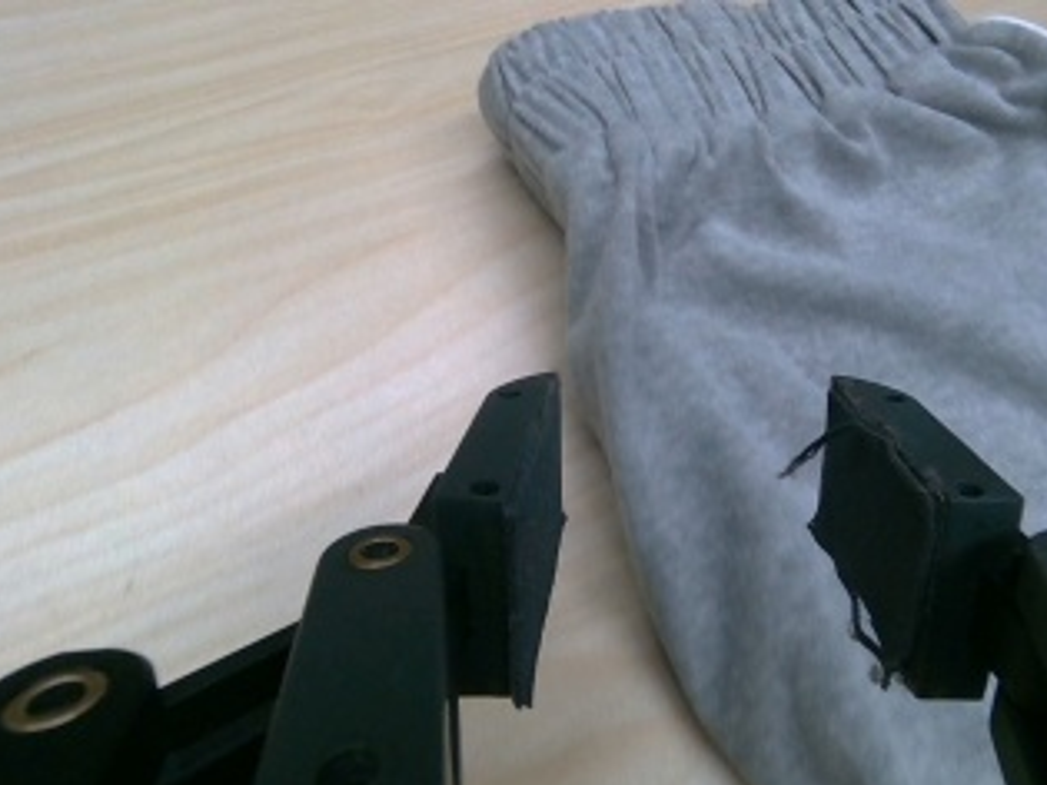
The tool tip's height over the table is 55 mm.
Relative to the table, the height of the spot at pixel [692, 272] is 19 mm.
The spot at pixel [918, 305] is 25 mm above the table.
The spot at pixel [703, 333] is 16 mm above the table.
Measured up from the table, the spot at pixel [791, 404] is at 18 mm.
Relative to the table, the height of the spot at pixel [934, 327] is 23 mm.
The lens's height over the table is 153 mm.
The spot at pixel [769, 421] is 18 mm above the table.
